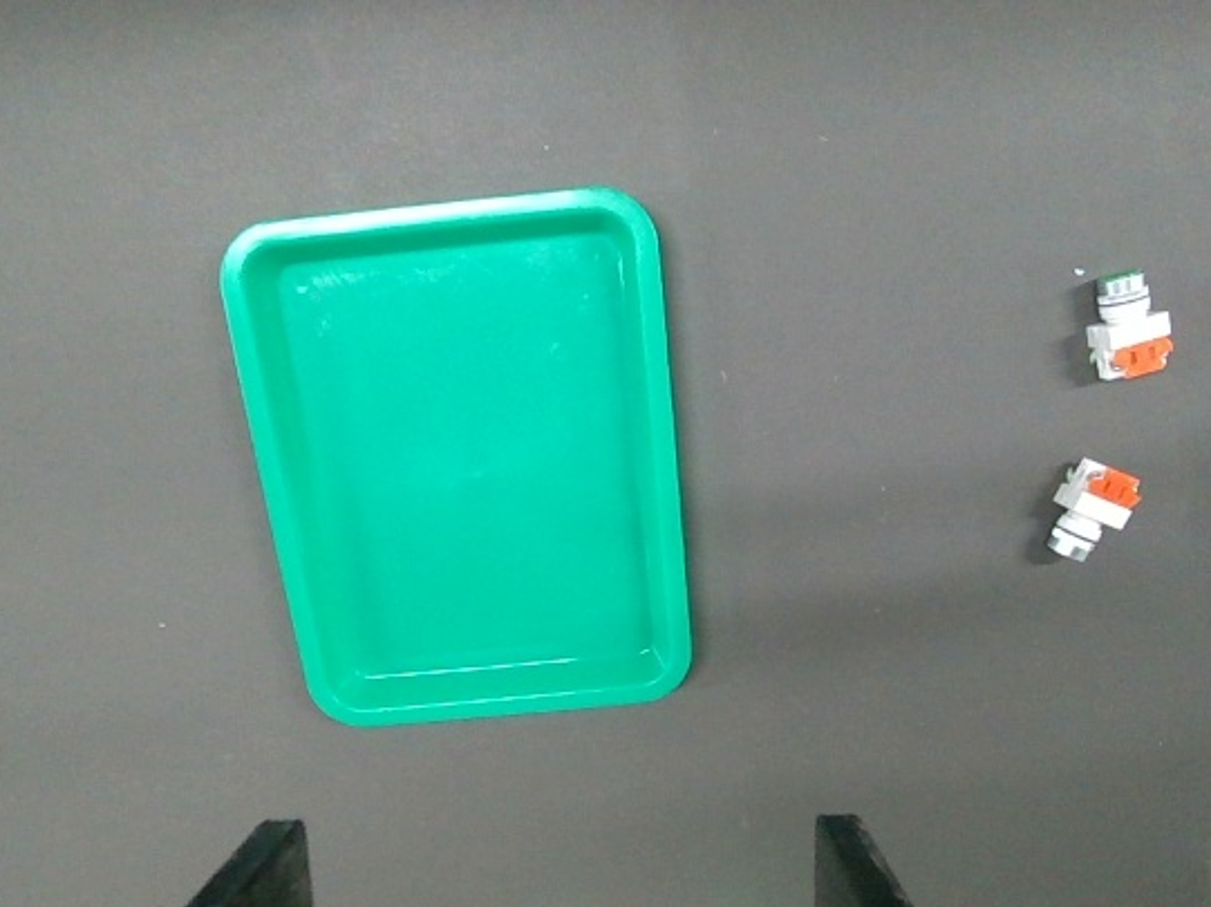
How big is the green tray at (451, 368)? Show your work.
Physical size ≈ 33.2 cm
Edges: (434, 206), (484, 714)
Size in pixels = √((484 - 434)² + (714 - 206)²) = 510 px
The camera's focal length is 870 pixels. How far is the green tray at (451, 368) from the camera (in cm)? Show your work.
Distance = focal length · physical size / size in pixels = 870 · 33.2 / 510 = 56.6 cm
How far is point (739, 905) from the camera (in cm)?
68.0
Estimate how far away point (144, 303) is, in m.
0.549
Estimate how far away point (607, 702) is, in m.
0.601
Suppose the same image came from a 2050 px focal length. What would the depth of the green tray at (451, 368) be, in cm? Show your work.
Distance = focal length · physical size / size in pixels = 2050 · 33.2 / 510 = 133.5 cm
